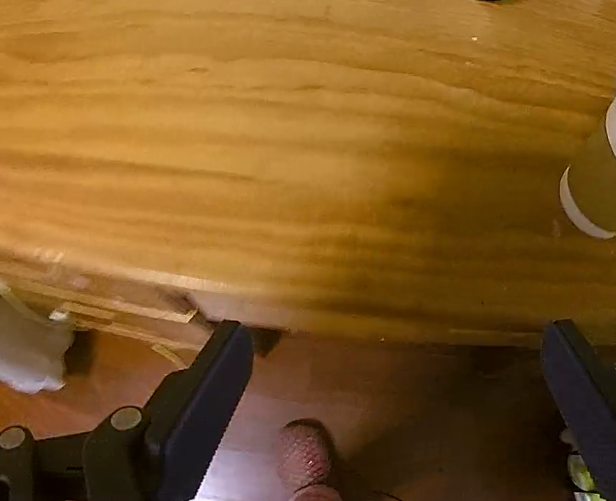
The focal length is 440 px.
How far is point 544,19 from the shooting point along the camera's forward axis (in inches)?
11.02

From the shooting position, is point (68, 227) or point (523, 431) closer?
point (68, 227)

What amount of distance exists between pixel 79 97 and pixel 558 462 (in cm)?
106.8

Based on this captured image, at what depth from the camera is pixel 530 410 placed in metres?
0.852

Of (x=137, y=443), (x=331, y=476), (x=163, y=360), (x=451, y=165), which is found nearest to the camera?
(x=137, y=443)

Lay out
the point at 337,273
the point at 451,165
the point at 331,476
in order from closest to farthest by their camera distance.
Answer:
1. the point at 337,273
2. the point at 451,165
3. the point at 331,476

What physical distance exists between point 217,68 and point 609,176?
229 millimetres

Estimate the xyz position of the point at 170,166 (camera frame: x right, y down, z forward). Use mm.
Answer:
(-76, -43, 229)

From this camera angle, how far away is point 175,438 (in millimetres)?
79

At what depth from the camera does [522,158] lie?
23.4 cm

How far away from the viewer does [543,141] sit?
239 millimetres

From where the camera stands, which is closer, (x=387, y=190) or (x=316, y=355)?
(x=387, y=190)

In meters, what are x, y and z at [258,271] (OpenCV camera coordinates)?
(-0.024, 0.010, 0.211)

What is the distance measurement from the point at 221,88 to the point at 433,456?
840 millimetres

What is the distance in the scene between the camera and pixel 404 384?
881mm

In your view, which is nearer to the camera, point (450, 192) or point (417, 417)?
point (450, 192)

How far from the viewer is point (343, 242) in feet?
0.710

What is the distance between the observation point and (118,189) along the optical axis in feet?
0.737

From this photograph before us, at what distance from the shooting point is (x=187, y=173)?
22.8 cm

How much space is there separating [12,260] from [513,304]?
0.956ft

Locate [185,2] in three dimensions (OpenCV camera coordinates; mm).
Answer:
(-96, -172, 274)

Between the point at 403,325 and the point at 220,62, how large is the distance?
0.188 metres

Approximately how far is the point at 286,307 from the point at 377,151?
97 mm
